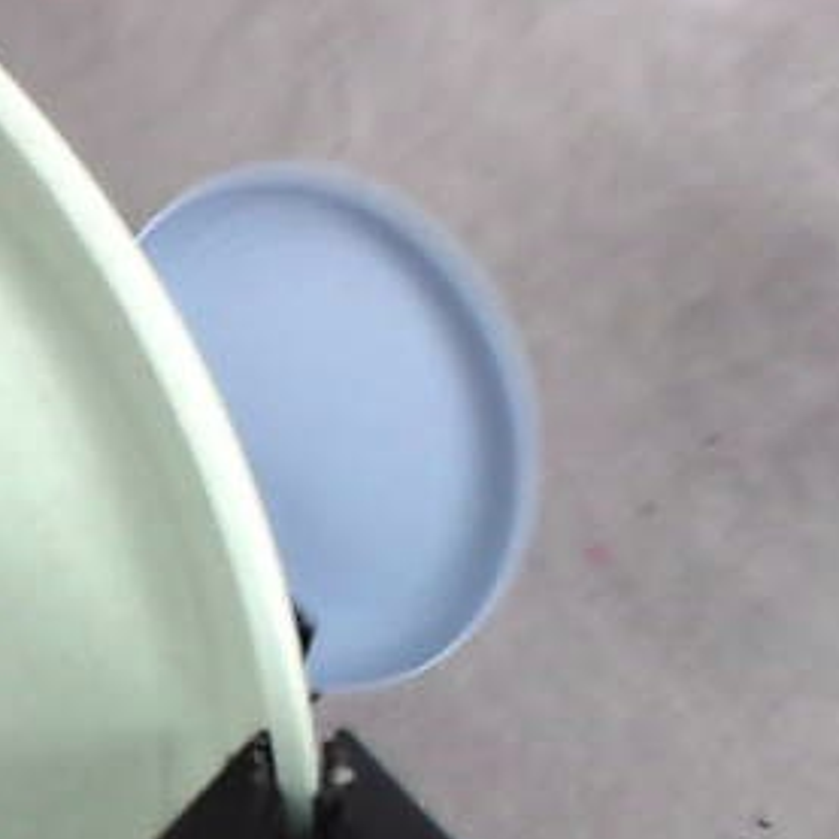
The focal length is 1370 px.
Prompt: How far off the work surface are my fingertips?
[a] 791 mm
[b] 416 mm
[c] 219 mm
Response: b

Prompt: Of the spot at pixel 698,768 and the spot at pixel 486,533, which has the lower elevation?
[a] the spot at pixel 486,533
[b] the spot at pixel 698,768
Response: b

